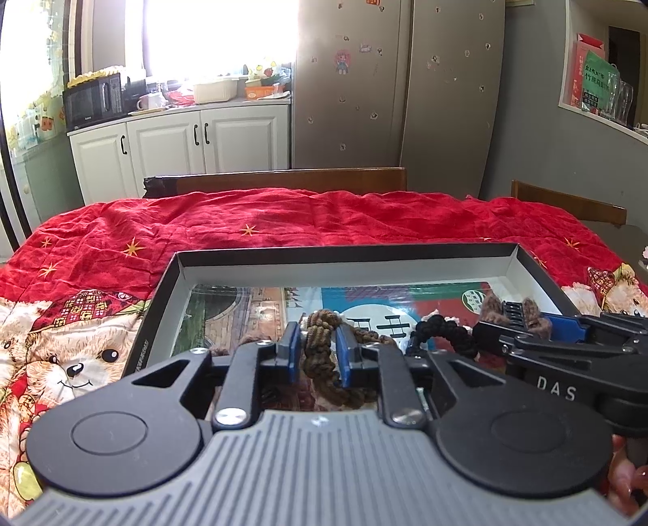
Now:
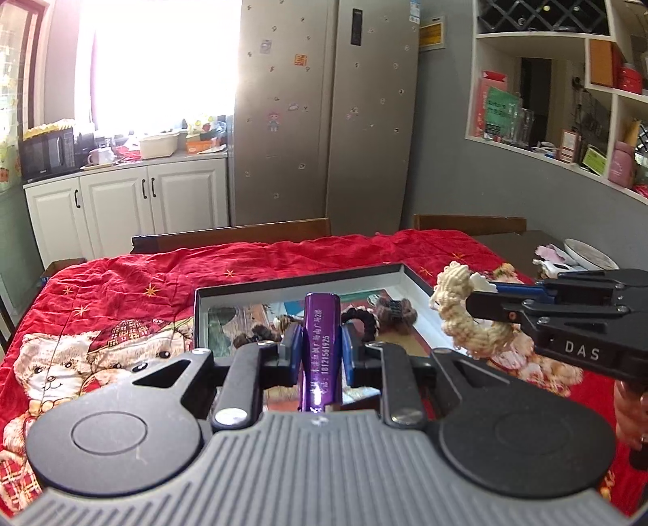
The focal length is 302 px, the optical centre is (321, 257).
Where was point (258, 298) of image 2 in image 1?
[279, 277]
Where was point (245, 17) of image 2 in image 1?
out of view
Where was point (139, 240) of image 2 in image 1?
[152, 182]
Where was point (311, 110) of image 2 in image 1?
[386, 54]
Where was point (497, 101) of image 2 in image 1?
[594, 68]
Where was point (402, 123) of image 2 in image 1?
[488, 81]
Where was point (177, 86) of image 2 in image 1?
[237, 31]
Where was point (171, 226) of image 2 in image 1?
hidden
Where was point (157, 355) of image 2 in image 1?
[99, 355]
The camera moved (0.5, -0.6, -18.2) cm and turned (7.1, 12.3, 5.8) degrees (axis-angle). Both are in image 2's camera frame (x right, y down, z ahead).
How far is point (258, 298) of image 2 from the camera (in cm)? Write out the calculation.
In image 1: (279, 277)
Lens distortion: small
With the camera's turn undone = (279, 277) rotated by (-7.1, -12.3, -5.8) degrees = (213, 325)
Parallax in x = 213 − 258 = -45 px
Pixels from centre = 213 − 321 = -108 px
Depth = (focal length × move right − pixels from centre × move ahead) / parallax = (302 × 0.5 − (-108) × (-18.2)) / (-45) = (151 − 1965.6) / (-45) = -1814.6 / (-45) = 40.3 cm
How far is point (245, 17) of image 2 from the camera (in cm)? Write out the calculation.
In image 1: out of view, so can't triangulate
Depth ≈ 94.9 cm
